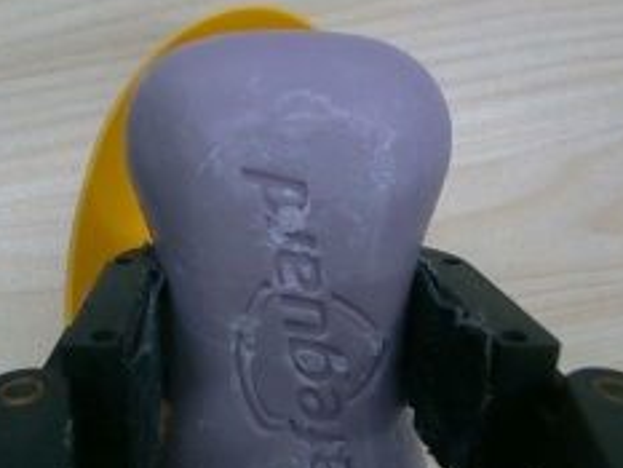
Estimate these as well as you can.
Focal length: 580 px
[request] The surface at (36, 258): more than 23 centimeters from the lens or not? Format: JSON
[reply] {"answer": false}
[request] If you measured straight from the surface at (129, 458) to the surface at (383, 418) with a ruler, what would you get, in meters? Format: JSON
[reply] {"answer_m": 0.04}
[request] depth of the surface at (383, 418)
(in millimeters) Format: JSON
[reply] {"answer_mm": 84}
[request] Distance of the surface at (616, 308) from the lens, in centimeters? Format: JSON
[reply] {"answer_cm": 21}
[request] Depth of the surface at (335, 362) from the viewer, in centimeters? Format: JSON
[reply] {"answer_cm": 8}
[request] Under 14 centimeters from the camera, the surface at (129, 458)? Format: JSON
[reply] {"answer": true}
